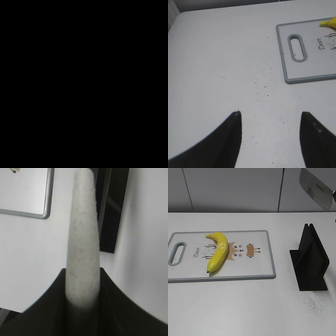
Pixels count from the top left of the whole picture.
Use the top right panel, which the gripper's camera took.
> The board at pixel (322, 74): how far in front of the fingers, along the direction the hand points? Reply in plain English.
278 mm along the approach axis.
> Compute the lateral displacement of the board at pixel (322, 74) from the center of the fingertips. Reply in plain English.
Maybe 124 mm to the right.
